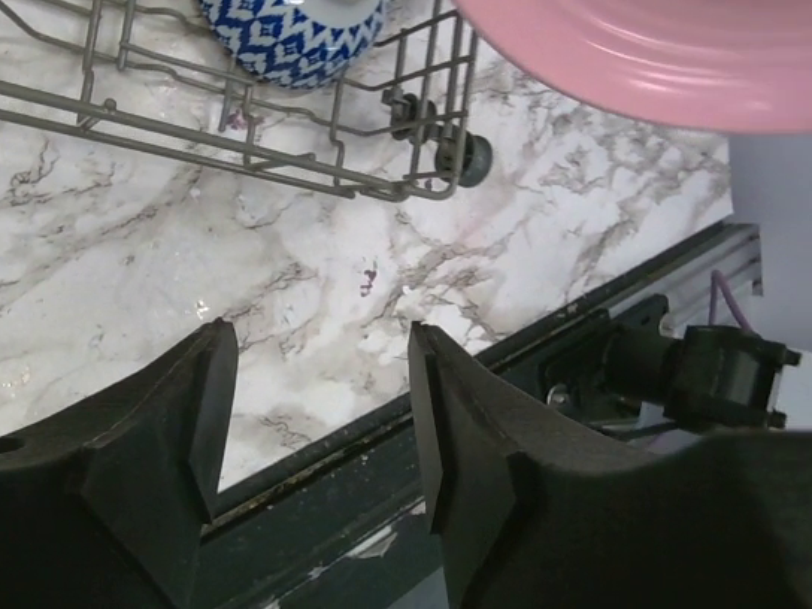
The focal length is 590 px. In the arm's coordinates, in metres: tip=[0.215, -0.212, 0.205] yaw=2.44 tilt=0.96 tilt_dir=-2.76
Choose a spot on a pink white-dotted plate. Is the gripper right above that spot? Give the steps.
Pink white-dotted plate: at (669, 11)
Going straight down, the gripper lands at: (130, 279)
Gap right in the image: about 0.104 m
Gap up in the image: about 0.095 m
Image right, in the arm's axes = (cos(yaw), sin(yaw)) = (cos(2.44), sin(2.44)) = (-0.764, 0.645)
Image up, in the arm's axes = (-sin(yaw), cos(yaw)) = (-0.645, -0.764)
Move = gap right * image right + gap up * image up = 0.104 * (-0.764, 0.645) + 0.095 * (-0.645, -0.764) = (-0.141, -0.006) m
Target = tip + move = (0.215, -0.212) + (-0.141, -0.006) = (0.074, -0.218) m
Distance to move = sqrt((-0.141)^2 + (-0.006)^2) = 0.141 m
Lined up (within 0.02 m)? 0.141 >= 0.02, so no
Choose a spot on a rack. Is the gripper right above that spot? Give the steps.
Rack: at (378, 152)
Going straight down, the gripper lands at: (130, 279)
Gap right in the image: about 0.162 m
Gap up in the image: about 0.078 m
Image right, in the arm's axes = (cos(yaw), sin(yaw)) = (cos(2.44), sin(2.44)) = (-0.764, 0.645)
Image up, in the arm's axes = (-sin(yaw), cos(yaw)) = (-0.645, -0.764)
Move = gap right * image right + gap up * image up = 0.162 * (-0.764, 0.645) + 0.078 * (-0.645, -0.764) = (-0.174, 0.045) m
Target = tip + move = (0.215, -0.212) + (-0.174, 0.045) = (0.041, -0.167) m
Distance to move = sqrt((-0.174)^2 + 0.045^2) = 0.180 m
Lined up (within 0.02 m)? 0.180 >= 0.02, so no
